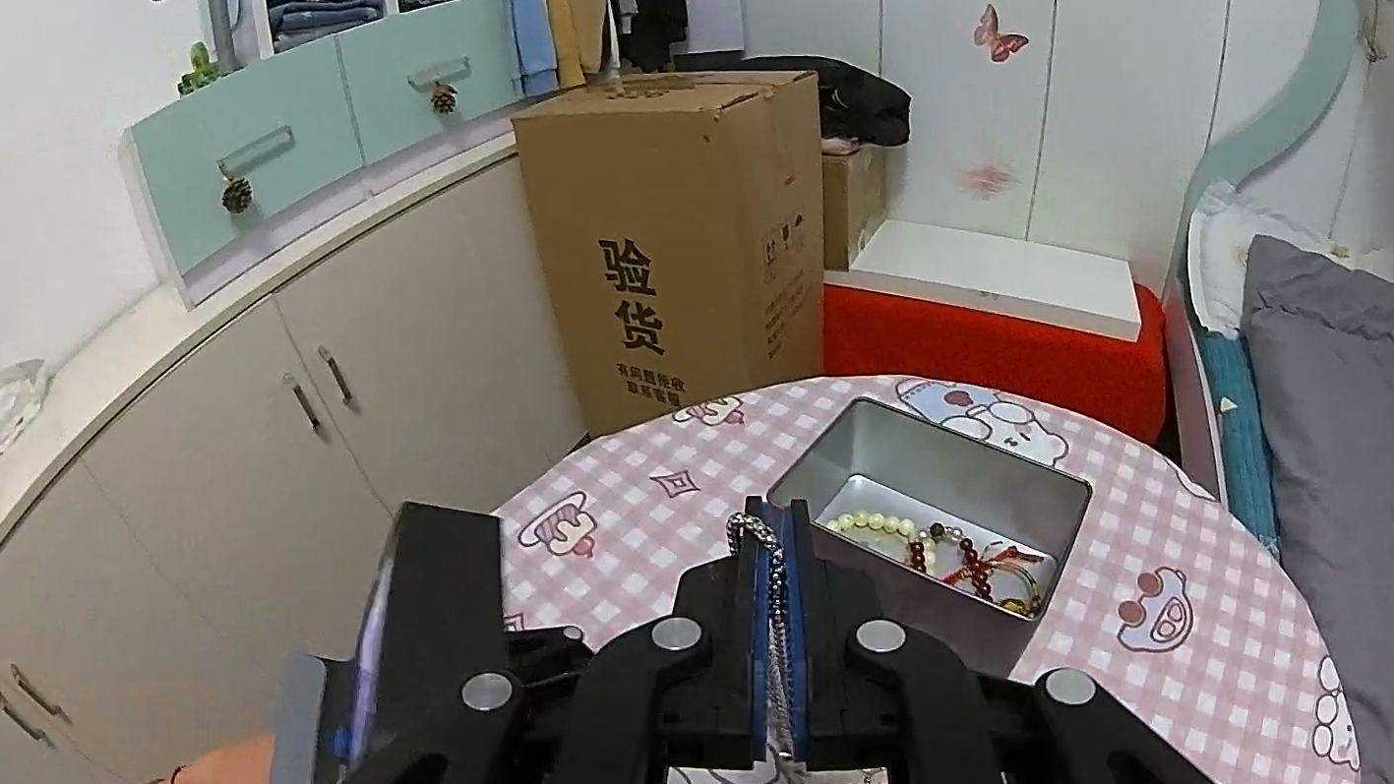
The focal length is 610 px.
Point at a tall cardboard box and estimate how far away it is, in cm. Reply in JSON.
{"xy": [673, 245], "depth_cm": 92.5}
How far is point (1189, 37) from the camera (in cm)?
92.7
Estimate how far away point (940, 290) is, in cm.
121.8
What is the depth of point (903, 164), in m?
1.409
